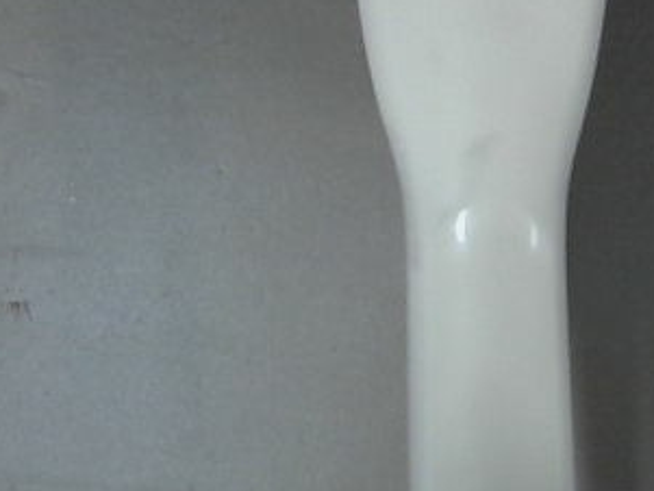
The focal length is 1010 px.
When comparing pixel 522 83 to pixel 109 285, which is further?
pixel 109 285

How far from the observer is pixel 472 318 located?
5.51 inches

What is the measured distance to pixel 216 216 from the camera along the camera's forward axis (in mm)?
217

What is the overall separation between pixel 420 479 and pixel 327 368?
0.08 m

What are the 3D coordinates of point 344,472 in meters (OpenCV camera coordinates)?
(0.004, 0.050, 0.224)

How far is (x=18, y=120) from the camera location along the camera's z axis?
217 millimetres

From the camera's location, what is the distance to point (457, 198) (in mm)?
143

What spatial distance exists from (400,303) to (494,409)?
80 millimetres

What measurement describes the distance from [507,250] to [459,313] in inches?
0.44

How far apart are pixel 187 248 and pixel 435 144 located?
0.283ft

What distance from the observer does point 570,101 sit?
0.14 meters

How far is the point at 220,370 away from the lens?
0.731 ft

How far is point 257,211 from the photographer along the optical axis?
0.708 feet

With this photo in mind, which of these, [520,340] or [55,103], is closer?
[520,340]

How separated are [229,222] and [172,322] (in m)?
0.03

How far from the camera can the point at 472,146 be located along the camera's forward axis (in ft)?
0.47

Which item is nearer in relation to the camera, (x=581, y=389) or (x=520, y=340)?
(x=520, y=340)

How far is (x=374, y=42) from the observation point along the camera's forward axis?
0.506 feet

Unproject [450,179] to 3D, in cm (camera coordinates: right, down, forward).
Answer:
(1.8, -1.0, 14.5)

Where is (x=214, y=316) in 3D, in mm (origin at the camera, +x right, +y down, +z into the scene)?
(-24, 15, 221)

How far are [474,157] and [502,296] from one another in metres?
0.02
